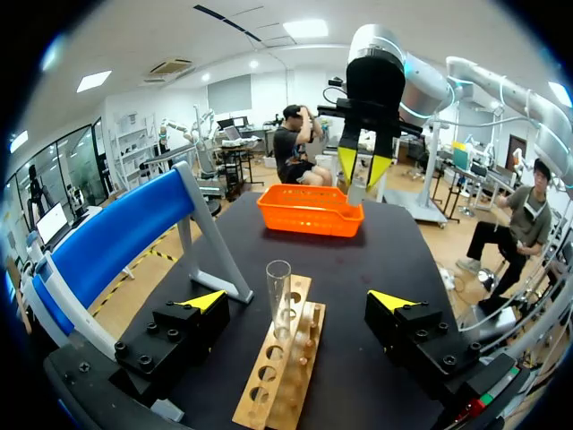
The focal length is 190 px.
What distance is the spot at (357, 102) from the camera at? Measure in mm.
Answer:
About 189mm from the camera.
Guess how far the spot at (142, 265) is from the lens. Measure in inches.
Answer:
Maybe 55.9in.
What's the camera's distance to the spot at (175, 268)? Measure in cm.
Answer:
Approximately 41.9cm.
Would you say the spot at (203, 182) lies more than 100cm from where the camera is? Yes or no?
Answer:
Yes
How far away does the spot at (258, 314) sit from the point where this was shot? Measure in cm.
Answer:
Around 32.7cm.
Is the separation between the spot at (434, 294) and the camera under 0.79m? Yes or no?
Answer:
Yes
